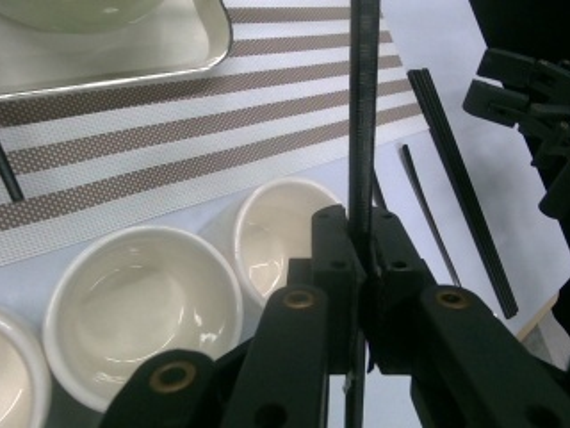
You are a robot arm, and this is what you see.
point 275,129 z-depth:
254 millimeters
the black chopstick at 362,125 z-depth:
87 millimeters
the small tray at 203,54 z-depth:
235 millimeters
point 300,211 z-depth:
195 millimeters
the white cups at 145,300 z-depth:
190 millimeters
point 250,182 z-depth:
237 millimeters
